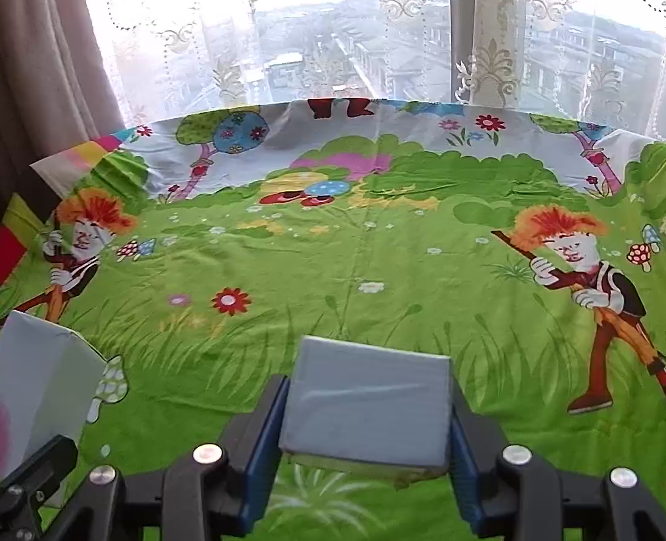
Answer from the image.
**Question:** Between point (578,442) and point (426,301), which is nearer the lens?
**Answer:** Point (578,442).

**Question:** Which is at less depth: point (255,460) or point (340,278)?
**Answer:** Point (255,460).

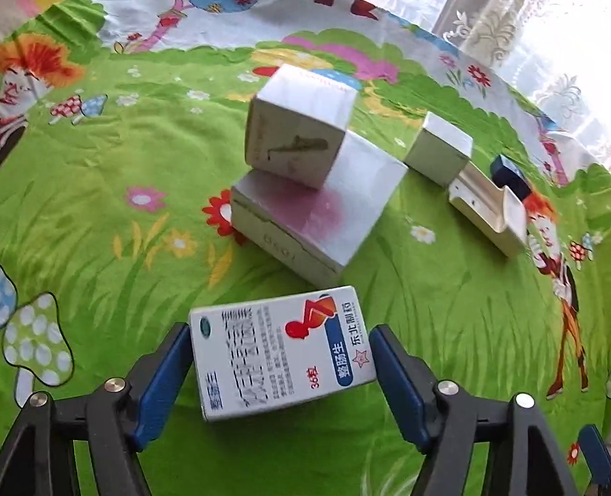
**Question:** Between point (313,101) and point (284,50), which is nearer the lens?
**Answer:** Point (313,101).

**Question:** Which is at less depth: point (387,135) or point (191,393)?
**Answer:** Point (191,393).

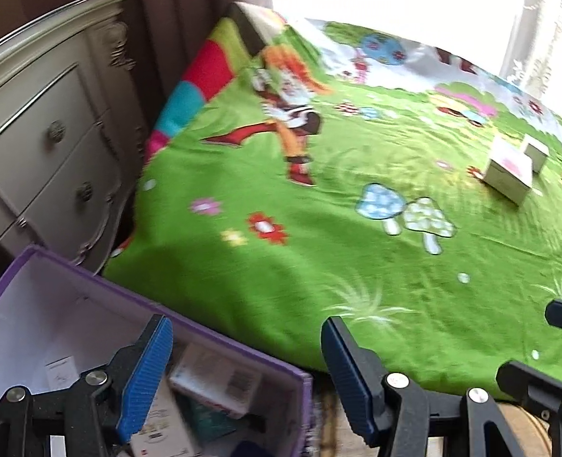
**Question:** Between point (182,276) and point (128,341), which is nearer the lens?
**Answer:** Point (182,276).

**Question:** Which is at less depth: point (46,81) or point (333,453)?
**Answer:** Point (333,453).

